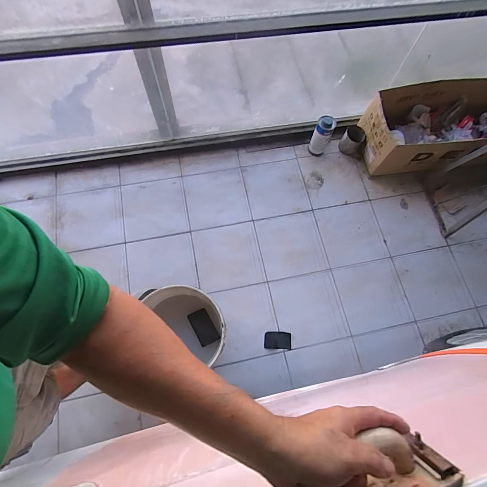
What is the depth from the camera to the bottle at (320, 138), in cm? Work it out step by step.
Opposite edges: (330, 115), (314, 155)
Actual span parallel to the image plane: about 21.7 cm
Span in the image = sqrt((330 - 314)^2 + (155 - 115)^2) = 43 px
Focal length: about 300 px
Distance = focal length * actual span / span in the image = 300 * 21.7 / 43 = 151.4 cm
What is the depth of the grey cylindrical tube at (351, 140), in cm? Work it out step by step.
Opposite edges: (359, 127), (343, 154)
Actual span parallel to the image plane: about 16.8 cm
Span in the image = sqrt((359 - 343)^2 + (154 - 127)^2) = 31 px
Distance = focal length * actual span / span in the image = 300 * 16.8 / 31 = 162.6 cm
